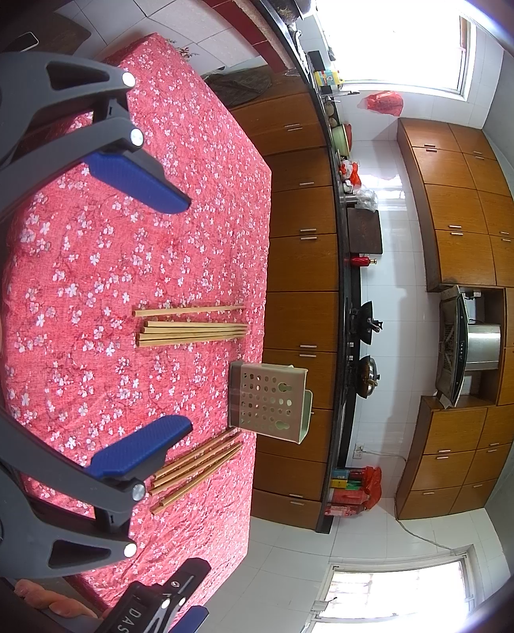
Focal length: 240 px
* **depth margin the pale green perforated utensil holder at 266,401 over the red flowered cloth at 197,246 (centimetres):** 6
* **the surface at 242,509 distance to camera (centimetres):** 50
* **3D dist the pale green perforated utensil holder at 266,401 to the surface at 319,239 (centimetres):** 134
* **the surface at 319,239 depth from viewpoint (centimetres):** 151
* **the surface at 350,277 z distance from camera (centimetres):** 182
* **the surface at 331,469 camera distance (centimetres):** 141
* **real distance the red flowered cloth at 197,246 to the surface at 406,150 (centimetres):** 236
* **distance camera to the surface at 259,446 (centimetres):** 163
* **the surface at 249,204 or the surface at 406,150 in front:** surface at 249,204
